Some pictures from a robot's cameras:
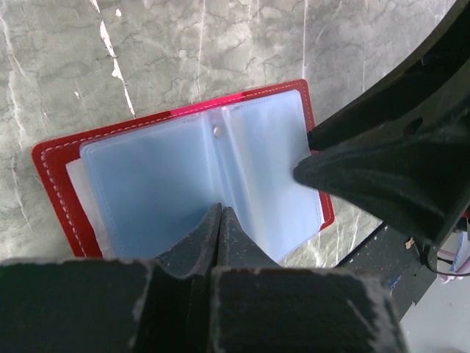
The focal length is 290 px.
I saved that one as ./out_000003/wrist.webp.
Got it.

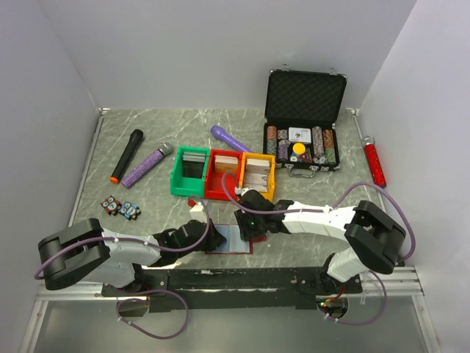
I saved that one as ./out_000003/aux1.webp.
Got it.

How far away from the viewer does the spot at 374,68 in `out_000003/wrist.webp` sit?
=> Somewhere near 24.4 centimetres.
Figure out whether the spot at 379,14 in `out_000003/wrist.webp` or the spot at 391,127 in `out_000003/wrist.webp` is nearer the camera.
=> The spot at 391,127 in `out_000003/wrist.webp` is in front.
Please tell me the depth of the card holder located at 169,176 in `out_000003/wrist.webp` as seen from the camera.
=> Somewhere near 13.5 centimetres.
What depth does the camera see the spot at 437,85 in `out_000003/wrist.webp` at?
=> Roughly 12.7 centimetres.
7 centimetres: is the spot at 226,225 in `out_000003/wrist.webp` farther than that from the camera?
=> Yes
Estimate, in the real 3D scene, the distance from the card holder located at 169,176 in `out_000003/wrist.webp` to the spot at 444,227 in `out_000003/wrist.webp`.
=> I'd say 12.7 centimetres.
